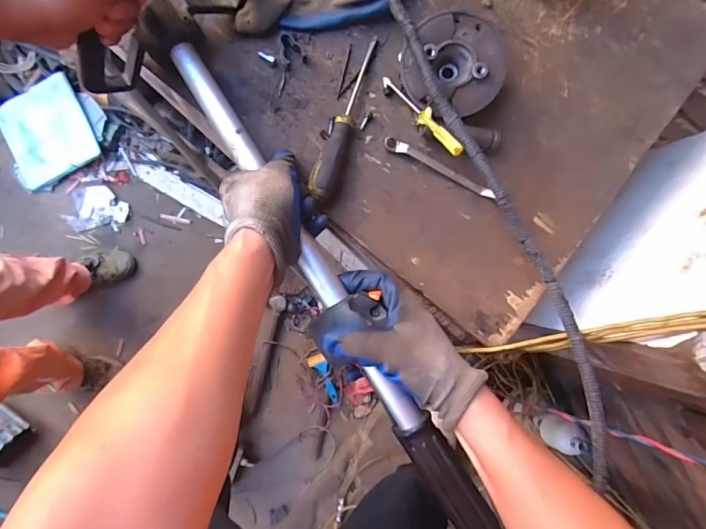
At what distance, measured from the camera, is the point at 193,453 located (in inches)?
8.42

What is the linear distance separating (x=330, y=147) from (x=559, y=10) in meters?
0.314

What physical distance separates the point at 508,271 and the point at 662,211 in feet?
0.745

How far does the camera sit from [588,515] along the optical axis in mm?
302

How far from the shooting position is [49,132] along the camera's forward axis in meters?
1.133

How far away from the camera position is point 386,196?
0.435 m

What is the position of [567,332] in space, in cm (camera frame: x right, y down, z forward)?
(19.8, 6.4, 39.9)

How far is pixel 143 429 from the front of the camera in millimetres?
206

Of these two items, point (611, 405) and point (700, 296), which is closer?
point (700, 296)

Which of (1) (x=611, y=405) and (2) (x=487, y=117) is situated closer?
(2) (x=487, y=117)

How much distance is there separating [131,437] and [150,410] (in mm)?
16

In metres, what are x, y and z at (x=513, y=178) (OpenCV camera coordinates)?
(0.169, -0.092, 0.451)

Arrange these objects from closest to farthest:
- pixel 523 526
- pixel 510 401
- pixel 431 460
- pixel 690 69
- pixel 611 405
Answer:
pixel 523 526 → pixel 431 460 → pixel 690 69 → pixel 611 405 → pixel 510 401

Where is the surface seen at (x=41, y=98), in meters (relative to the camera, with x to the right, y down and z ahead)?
(-0.904, -0.483, 1.108)

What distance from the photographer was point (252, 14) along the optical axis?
0.420m

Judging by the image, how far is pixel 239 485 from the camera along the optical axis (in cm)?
116.4

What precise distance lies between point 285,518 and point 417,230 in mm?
1102

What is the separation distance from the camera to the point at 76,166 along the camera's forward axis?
1.156 metres

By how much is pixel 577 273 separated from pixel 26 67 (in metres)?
1.524

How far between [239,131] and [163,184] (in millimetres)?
947

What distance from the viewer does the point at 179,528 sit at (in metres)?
0.198

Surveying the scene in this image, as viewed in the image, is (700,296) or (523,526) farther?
(700,296)

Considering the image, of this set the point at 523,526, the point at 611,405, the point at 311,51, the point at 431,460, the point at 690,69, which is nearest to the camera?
the point at 523,526
